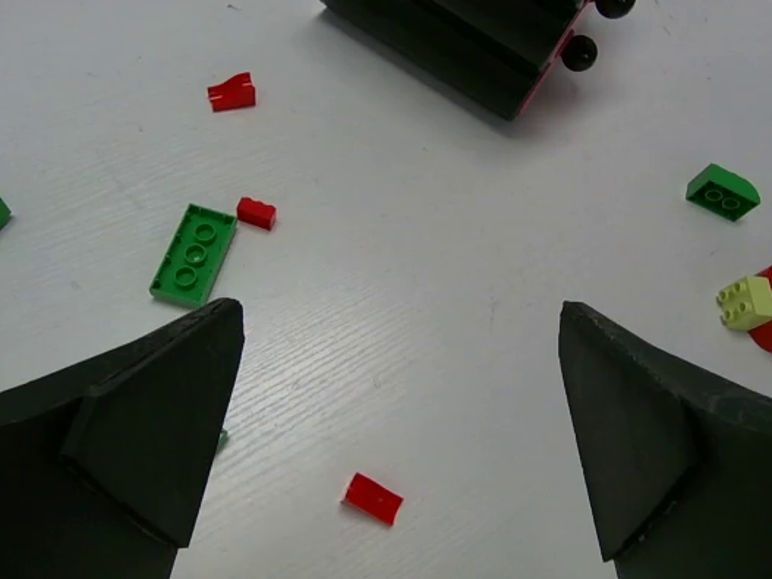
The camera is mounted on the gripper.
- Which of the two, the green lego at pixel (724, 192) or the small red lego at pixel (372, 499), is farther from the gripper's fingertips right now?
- the green lego
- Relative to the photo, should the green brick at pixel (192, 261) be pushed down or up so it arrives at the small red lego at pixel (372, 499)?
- down
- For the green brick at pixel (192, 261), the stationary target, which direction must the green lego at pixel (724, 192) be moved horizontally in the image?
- left
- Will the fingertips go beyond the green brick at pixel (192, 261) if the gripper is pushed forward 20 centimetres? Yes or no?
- yes
